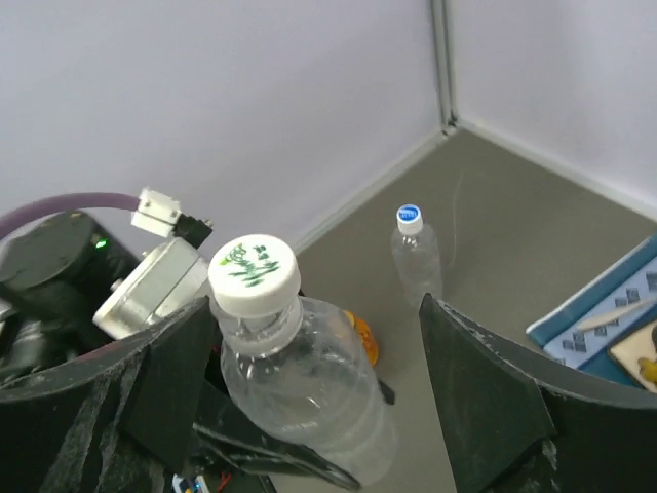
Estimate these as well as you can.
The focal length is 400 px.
[INFO] the white cap @ (x=409, y=216) approach depth from fingertips: 26.9 centimeters.
[INFO] distance from fingertips to the bottle @ (x=416, y=254): 40.7 centimeters.
[INFO] left/right shift for the white cap @ (x=409, y=216): Right 10.4 centimeters.
